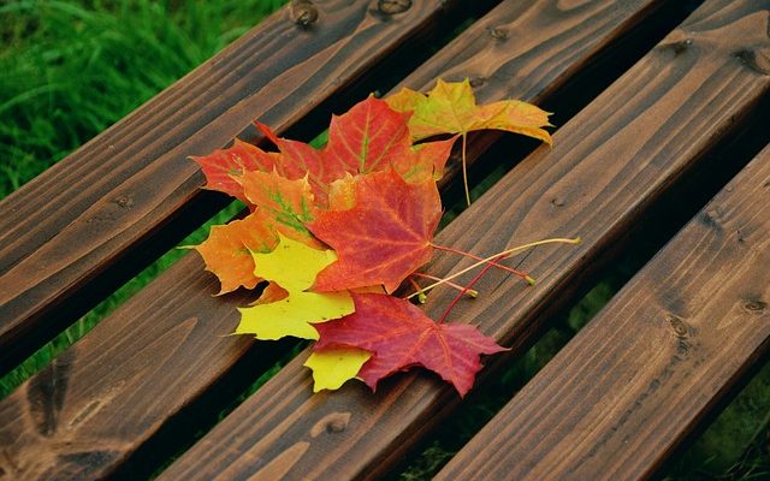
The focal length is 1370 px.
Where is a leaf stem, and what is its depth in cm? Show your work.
Location: (501, 254)
Endpoints: (407, 297), (579, 237)
Apparent size = √((579 − 407)² + (297 − 237)²) = 182 px
True size ≈ 12.0 cm
Depth = focal length × true size ÷ apparent size = 1370 × 12.0 ÷ 182 = 90.3 cm
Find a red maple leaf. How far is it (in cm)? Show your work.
Location: (337, 159)
Endpoints: (202, 168), (450, 142)
Apparent size = √((450 − 202)² + (168 − 142)²) = 249 px
True size ≈ 16.9 cm
Depth = focal length × true size ÷ apparent size = 1370 × 16.9 ÷ 249 = 93.0 cm
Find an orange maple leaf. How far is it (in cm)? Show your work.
Location: (237, 250)
Endpoints: (217, 277), (264, 215)
Apparent size = √((264 − 217)² + (277 − 215)²) = 78 px
True size ≈ 5.0 cm
Depth = focal length × true size ÷ apparent size = 1370 × 5.0 ÷ 78 = 87.8 cm
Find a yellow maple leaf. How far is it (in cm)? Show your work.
Location: (466, 116)
Endpoints: (388, 104), (550, 125)
Apparent size = √((550 − 388)² + (125 − 104)²) = 163 px
True size ≈ 11.6 cm
Depth = focal length × true size ÷ apparent size = 1370 × 11.6 ÷ 163 = 97.5 cm
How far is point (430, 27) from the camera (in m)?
1.052
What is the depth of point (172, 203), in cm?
95.2
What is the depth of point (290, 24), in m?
1.060
